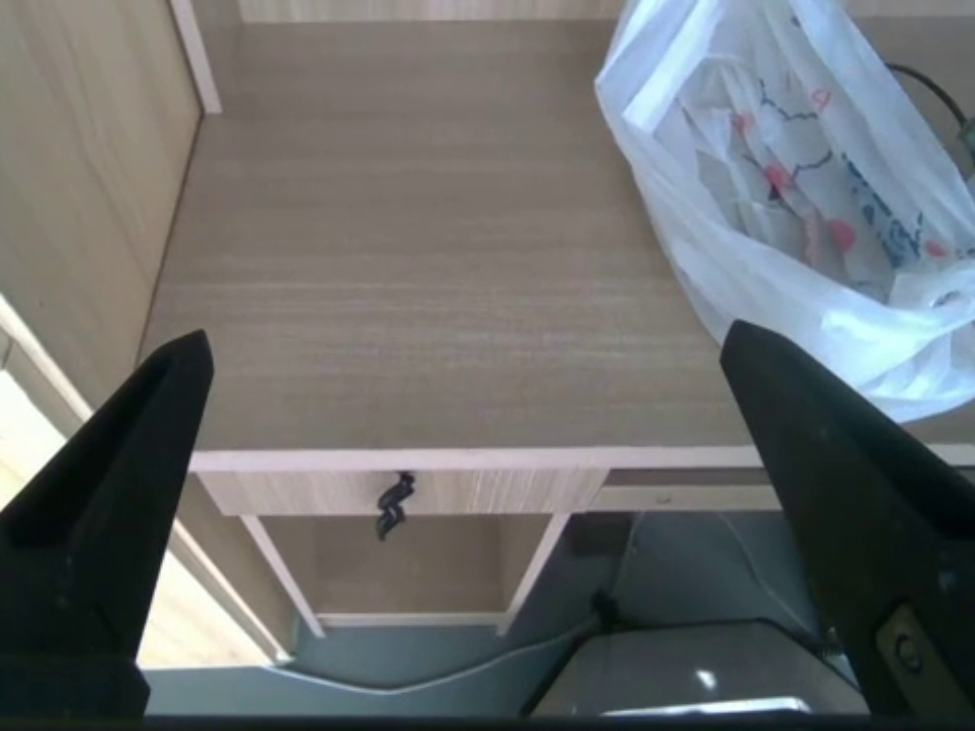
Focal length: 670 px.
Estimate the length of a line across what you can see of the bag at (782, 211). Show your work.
Physical span ≈ 18.0 cm
Endpoints: (679, 276), (925, 123)
Span in pixels = √((925 - 679)² + (276 - 123)²) = 290 px
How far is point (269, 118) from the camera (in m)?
0.567
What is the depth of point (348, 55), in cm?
61.8
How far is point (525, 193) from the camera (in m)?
0.518
